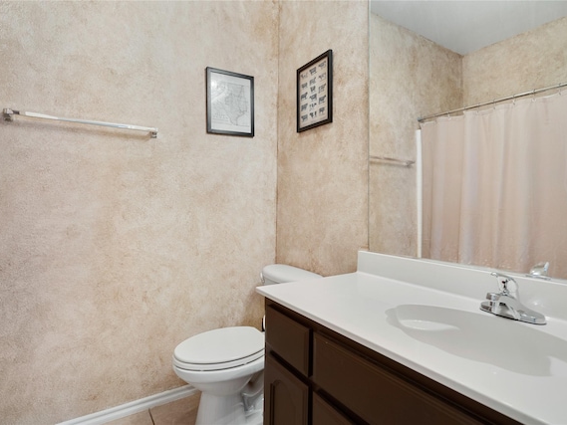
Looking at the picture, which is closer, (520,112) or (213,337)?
(520,112)

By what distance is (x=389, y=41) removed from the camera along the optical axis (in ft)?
4.02

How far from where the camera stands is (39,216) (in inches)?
55.3

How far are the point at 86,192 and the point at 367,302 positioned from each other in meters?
1.43

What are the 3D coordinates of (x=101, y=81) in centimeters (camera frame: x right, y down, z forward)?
(-93, -67, 151)

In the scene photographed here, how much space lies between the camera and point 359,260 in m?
1.31

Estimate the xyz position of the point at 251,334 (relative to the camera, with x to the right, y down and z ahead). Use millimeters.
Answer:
(-166, 642, 1541)

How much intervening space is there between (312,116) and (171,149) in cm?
81

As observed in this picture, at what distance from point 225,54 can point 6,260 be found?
156 cm

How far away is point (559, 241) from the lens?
2.48ft

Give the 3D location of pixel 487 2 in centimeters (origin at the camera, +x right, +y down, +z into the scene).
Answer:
(66, -68, 94)

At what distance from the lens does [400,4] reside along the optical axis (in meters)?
1.21

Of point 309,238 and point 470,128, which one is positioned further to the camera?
point 309,238

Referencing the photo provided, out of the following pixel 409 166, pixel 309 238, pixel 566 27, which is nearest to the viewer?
pixel 566 27

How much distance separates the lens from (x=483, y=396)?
439 mm

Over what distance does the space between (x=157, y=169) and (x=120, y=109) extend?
35 centimetres

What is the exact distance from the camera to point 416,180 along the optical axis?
3.69 ft

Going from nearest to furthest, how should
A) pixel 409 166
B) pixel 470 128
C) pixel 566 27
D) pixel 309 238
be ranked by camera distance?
pixel 566 27, pixel 470 128, pixel 409 166, pixel 309 238

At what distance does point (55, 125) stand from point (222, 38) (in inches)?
40.9

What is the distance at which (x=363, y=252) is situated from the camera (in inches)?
50.8

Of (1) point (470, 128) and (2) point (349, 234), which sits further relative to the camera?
(2) point (349, 234)

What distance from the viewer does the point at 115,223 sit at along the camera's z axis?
5.09 ft

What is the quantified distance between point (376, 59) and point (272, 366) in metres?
1.29
